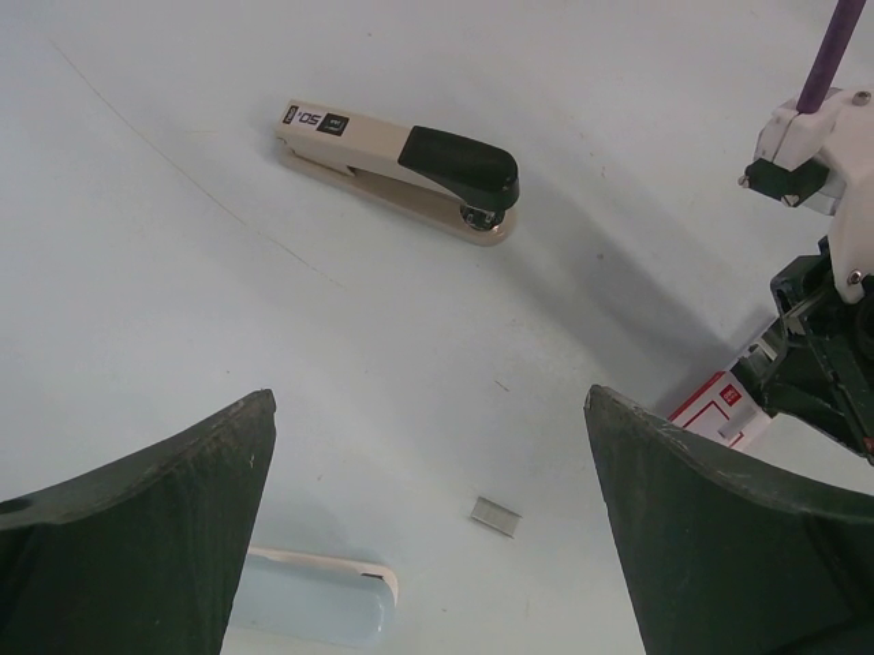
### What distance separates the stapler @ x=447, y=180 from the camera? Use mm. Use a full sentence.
The z-distance from the camera to the stapler @ x=447, y=180 is 289 mm.

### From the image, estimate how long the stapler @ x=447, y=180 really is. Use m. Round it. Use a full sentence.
Along its longest axis, the stapler @ x=447, y=180 measures 0.15 m.

